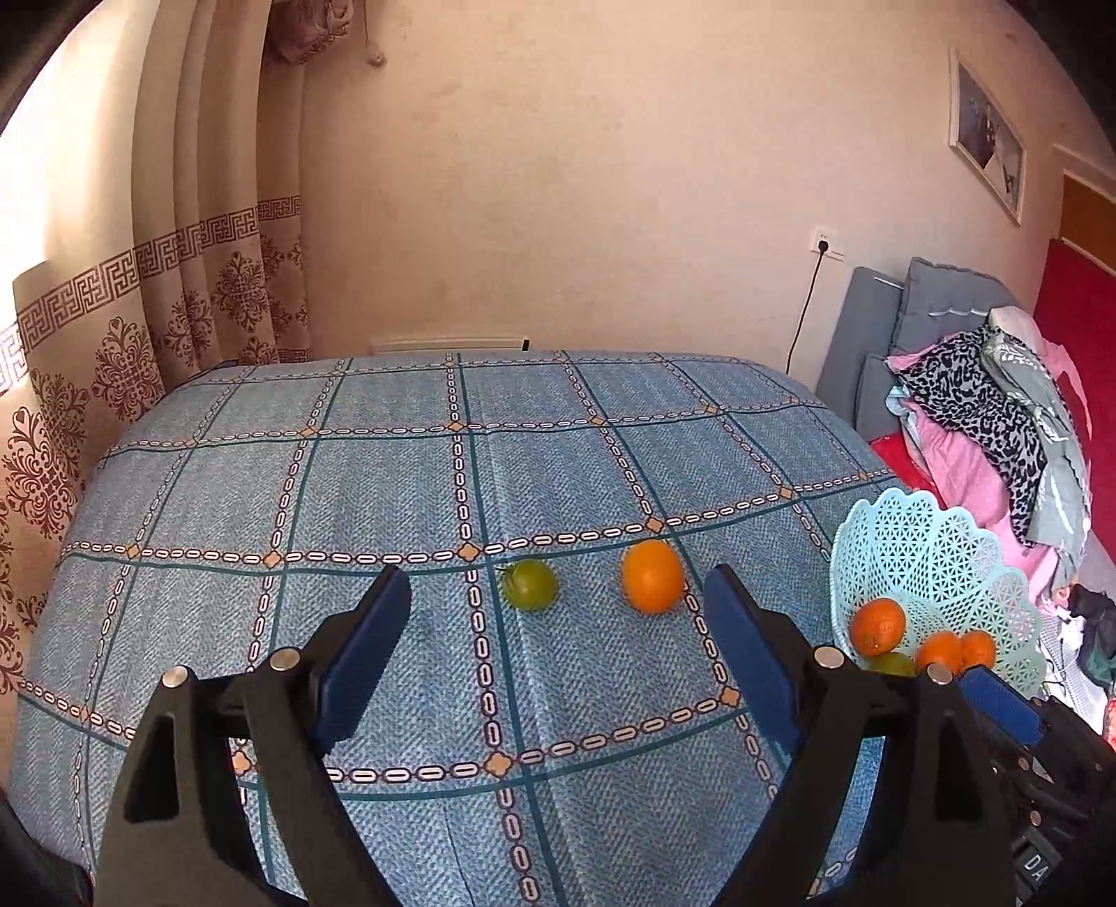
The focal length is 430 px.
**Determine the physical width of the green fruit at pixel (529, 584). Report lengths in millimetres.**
29 millimetres.

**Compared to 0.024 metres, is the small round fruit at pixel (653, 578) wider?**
Yep.

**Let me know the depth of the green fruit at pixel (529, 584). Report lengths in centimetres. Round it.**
22 centimetres.

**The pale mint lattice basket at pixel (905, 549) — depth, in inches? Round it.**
10 inches.

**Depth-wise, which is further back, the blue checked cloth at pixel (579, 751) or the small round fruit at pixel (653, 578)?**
The small round fruit.

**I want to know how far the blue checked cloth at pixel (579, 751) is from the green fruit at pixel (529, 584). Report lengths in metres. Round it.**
0.09 metres.

